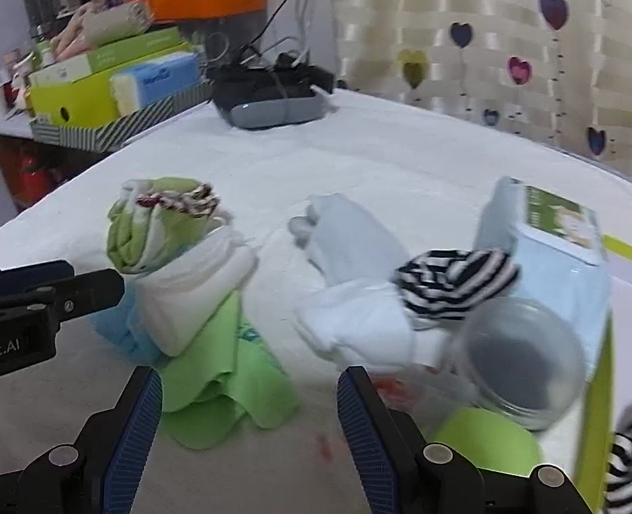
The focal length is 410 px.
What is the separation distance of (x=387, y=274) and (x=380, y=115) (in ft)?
1.186

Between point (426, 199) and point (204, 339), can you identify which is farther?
point (426, 199)

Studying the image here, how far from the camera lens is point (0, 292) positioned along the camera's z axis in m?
0.158

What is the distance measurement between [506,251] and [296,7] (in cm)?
77.6

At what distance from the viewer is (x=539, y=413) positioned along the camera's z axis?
140 millimetres

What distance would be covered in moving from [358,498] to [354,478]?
1.1 centimetres

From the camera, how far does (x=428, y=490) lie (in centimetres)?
7.2

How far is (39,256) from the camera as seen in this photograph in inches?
11.77

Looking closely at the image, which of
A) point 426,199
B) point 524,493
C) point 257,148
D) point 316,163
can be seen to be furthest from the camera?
point 257,148

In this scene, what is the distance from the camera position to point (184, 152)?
0.448m

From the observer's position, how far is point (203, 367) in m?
0.197

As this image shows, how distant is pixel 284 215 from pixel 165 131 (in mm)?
271

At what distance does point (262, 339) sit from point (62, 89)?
0.514 m

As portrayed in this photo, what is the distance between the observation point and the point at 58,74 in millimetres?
471

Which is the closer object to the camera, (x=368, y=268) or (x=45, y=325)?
(x=45, y=325)

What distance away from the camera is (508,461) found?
0.123 m

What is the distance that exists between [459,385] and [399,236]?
17.9 centimetres

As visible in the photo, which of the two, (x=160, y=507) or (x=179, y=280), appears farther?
(x=179, y=280)

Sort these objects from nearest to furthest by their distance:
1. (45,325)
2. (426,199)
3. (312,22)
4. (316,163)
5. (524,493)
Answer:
(524,493), (45,325), (426,199), (316,163), (312,22)

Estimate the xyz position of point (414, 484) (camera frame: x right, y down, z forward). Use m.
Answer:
(0.022, 0.045, 0.072)

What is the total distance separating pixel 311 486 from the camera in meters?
0.170

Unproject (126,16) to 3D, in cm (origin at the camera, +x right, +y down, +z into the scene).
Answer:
(-31.5, -43.8, 57.0)

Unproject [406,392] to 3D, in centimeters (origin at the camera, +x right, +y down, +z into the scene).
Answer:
(4.4, 6.1, 17.7)
